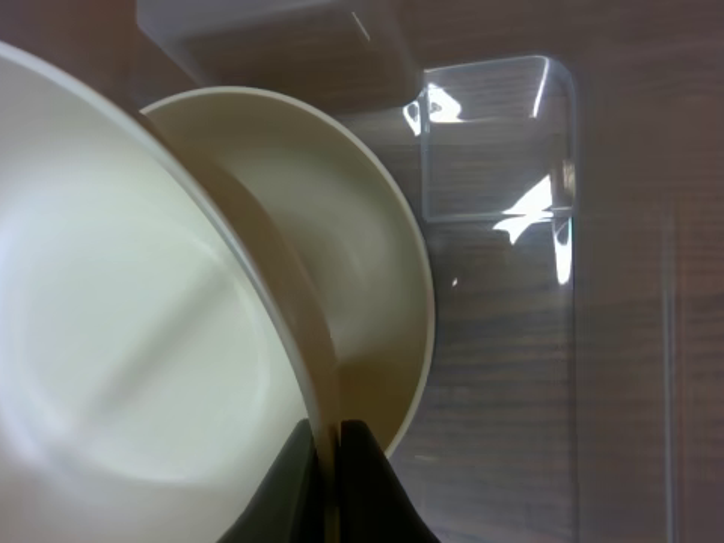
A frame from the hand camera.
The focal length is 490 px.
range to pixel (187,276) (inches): 5.8
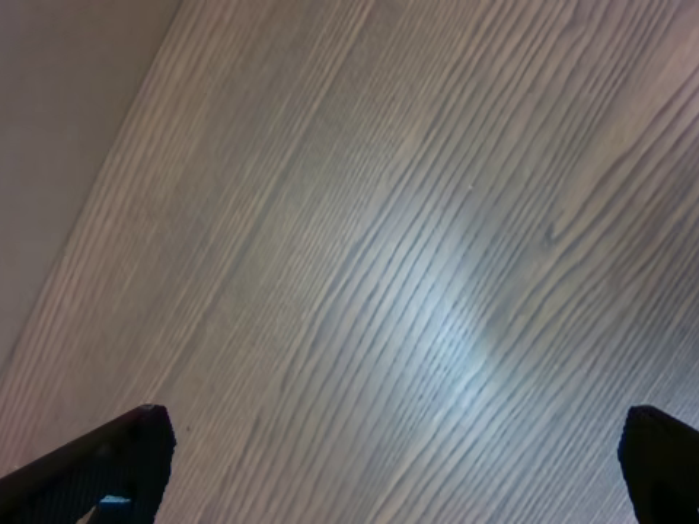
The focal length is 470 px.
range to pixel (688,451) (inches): 2.7
